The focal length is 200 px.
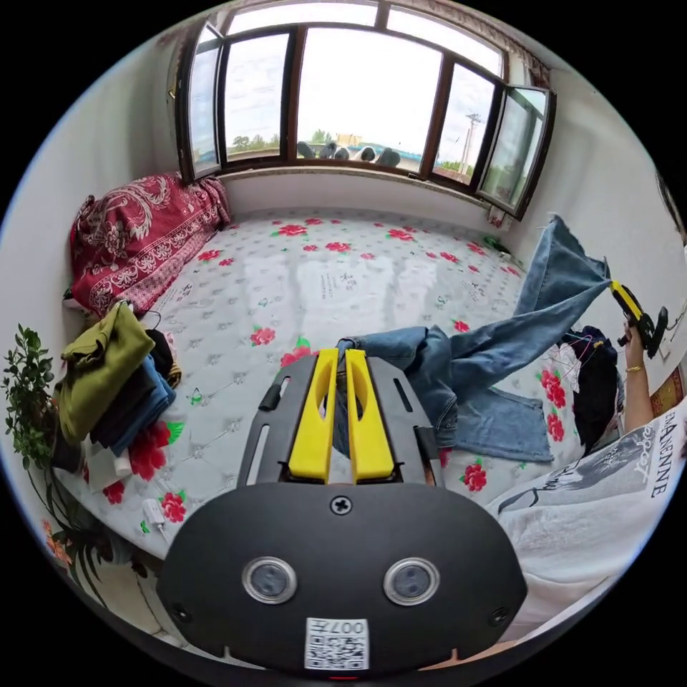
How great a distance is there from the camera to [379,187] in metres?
1.277

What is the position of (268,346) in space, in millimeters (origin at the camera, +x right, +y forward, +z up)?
(-244, 598, 6)

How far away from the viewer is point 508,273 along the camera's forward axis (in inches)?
48.86

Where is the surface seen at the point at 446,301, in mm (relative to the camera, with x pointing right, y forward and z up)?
(454, 838, 210)

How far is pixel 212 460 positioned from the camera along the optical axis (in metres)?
0.372

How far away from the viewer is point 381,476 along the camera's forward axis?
0.061 metres

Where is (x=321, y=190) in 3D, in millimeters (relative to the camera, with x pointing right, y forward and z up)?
(-192, 1274, 1214)

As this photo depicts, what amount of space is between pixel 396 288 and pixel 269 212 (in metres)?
1.263

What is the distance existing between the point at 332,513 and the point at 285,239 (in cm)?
128.9

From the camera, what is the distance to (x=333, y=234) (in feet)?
3.797

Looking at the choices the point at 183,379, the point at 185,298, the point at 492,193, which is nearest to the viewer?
the point at 183,379

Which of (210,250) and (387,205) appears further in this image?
(387,205)

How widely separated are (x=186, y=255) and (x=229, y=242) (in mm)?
283

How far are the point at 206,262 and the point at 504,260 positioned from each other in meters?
2.317

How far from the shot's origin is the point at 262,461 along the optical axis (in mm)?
61

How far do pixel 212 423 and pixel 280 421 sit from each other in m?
0.500

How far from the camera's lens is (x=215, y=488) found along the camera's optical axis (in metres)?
0.333

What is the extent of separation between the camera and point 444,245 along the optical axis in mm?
1290

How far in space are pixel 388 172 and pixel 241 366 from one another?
1846 millimetres

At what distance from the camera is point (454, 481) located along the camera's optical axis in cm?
38.8

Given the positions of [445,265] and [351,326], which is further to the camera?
[445,265]

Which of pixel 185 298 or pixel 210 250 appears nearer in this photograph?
pixel 185 298

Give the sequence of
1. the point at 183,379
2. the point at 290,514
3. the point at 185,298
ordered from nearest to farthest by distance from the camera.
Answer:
the point at 290,514, the point at 183,379, the point at 185,298
